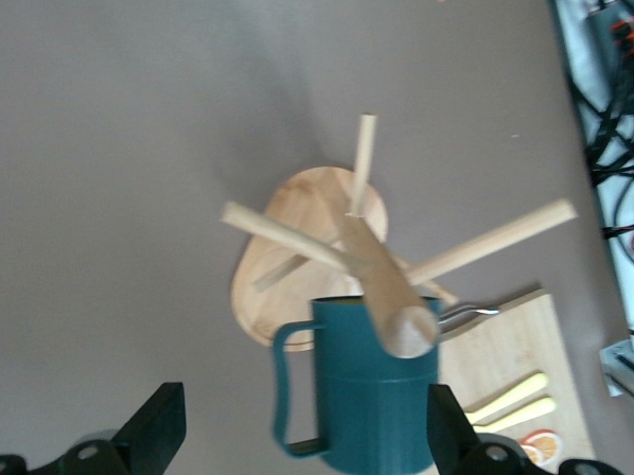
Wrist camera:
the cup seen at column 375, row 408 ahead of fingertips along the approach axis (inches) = 2.1
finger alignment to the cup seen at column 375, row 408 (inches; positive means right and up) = (1.3, -1.0)
